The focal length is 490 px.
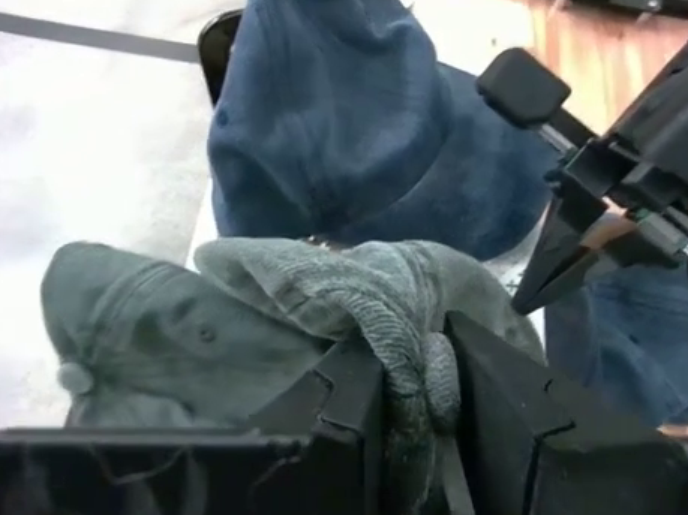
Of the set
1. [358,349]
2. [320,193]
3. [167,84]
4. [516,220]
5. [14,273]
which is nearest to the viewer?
[358,349]

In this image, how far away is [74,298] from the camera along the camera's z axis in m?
0.213

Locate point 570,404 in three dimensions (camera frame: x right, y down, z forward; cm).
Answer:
(3.0, 2.0, 6.3)

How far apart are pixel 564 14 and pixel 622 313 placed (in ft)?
1.284

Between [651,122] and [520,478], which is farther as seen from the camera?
[651,122]

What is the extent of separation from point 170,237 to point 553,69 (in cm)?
111.2

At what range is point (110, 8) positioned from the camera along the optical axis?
1.659 m

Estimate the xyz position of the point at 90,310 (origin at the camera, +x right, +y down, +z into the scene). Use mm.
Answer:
(-106, 22, 212)

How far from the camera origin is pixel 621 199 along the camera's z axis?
22.6 cm

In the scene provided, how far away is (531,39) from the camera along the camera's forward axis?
55.1cm

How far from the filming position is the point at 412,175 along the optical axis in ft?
0.887

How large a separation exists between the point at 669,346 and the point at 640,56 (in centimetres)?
37.3

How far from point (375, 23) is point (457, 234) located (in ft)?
0.425

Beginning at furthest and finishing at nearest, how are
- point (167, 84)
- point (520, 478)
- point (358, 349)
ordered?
point (167, 84), point (358, 349), point (520, 478)

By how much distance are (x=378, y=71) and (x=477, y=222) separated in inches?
4.08

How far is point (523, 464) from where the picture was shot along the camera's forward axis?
0.207 feet

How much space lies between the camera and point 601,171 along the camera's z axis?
0.739 ft

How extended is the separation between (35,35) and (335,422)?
6.445 feet

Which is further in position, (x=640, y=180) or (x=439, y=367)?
(x=640, y=180)

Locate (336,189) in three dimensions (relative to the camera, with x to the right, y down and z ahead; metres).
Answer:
(-0.003, -0.035, 0.248)

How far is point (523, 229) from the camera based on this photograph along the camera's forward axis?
0.291 meters

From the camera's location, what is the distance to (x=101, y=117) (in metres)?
1.501
